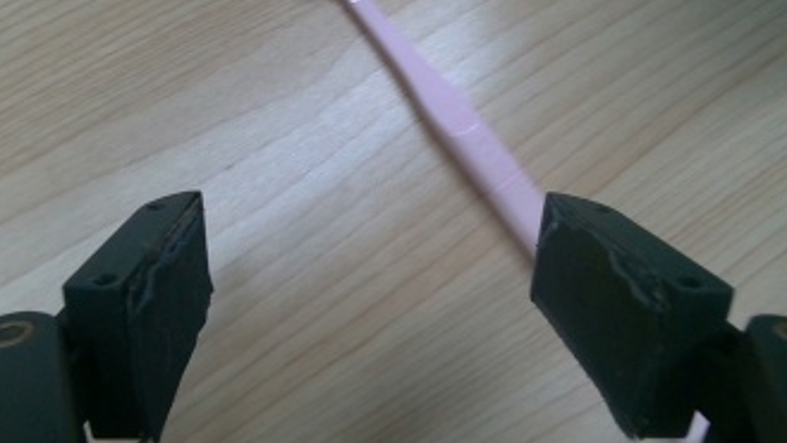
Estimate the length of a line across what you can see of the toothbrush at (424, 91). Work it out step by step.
Actual size ~ 1.2 cm
Endpoints: (411, 102), (443, 77)
Size in the image = sqrt((443 - 411)**2 + (102 - 77)**2) = 41 px
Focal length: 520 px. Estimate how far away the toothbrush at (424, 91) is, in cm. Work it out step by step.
Depth = focal length * actual size / size in the image = 520 * 1.2 / 41 = 15.2 cm
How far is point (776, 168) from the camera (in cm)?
16.0
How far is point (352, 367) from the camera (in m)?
0.14
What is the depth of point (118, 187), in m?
0.14
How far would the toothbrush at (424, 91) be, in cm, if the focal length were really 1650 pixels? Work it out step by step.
Depth = focal length * actual size / size in the image = 1650 * 1.2 / 41 = 48.3 cm
